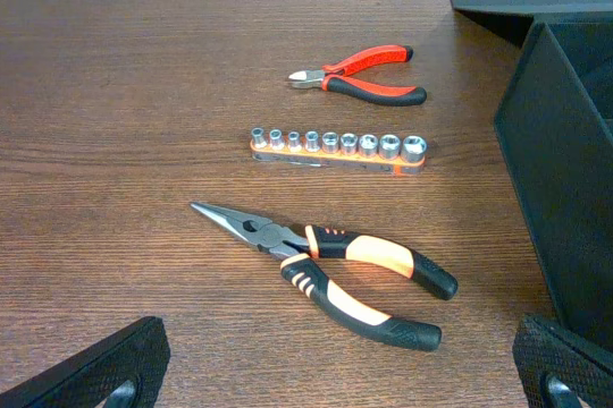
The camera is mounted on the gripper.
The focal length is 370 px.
**How far is the pliers located at (x=326, y=243) laterally from where the fingertips are? Reply in plain English.**
Compared with the fingertips, the pliers located at (x=326, y=243) sit off to the side by 0.9 centimetres left.

**Looking down the gripper's axis, how far ahead of the tips is the pliers located at (x=326, y=243)? Reply in plain English.**
The forward distance from the fingertips along the gripper's axis to the pliers located at (x=326, y=243) is 10.9 centimetres.

